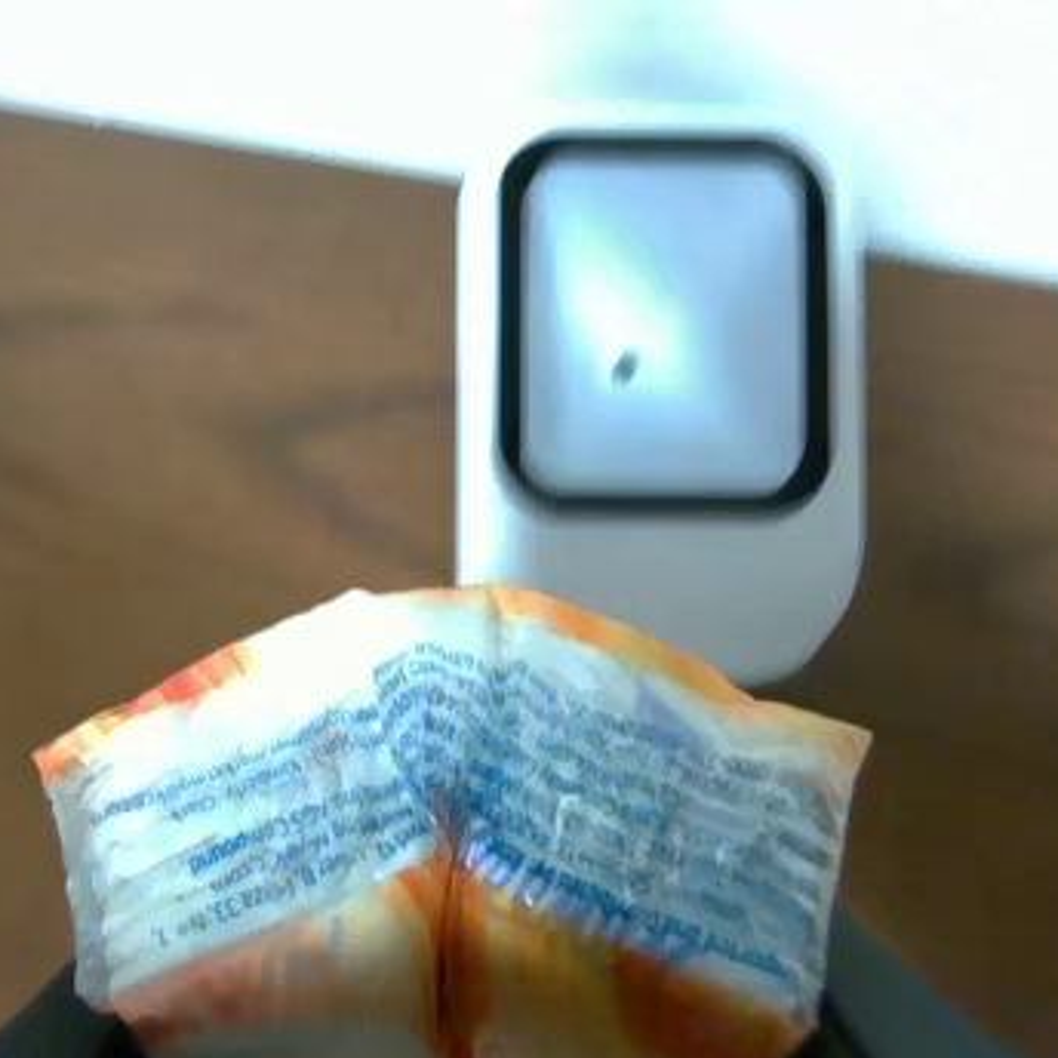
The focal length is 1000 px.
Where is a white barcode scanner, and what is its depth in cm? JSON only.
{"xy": [659, 247], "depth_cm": 22.2}
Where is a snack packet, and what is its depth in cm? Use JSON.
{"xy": [453, 831], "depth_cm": 6.9}
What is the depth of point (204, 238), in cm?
32.2
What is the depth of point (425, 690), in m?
0.076
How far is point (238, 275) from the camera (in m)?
0.316
